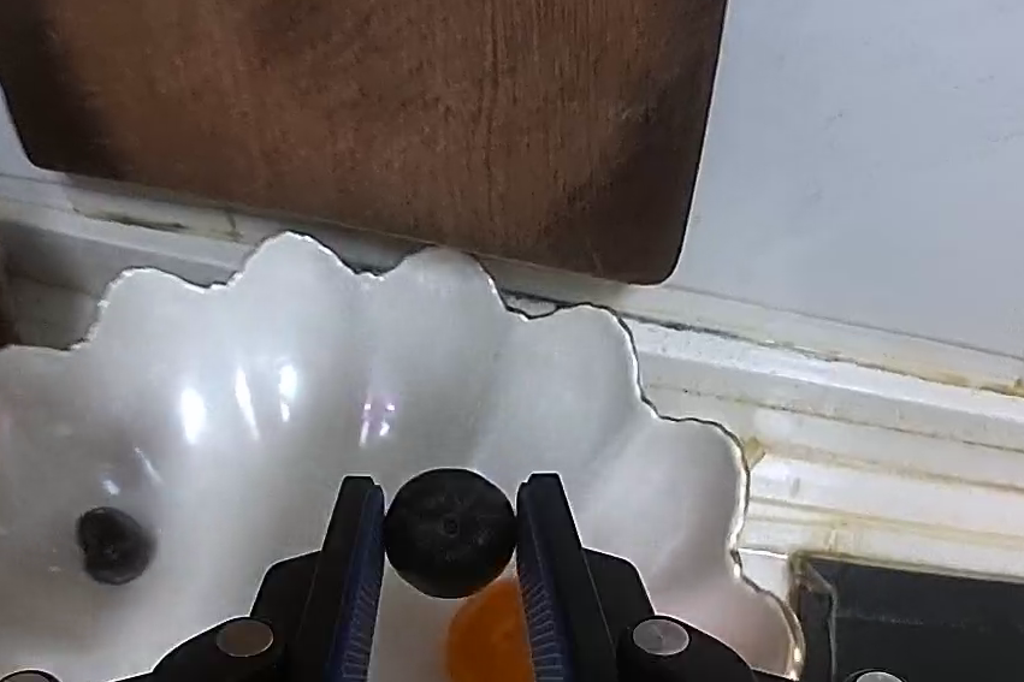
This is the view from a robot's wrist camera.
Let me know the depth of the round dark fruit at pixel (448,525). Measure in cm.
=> Somewhere near 11.7 cm.
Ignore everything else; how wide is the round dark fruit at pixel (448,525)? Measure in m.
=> Best guess: 0.022 m.
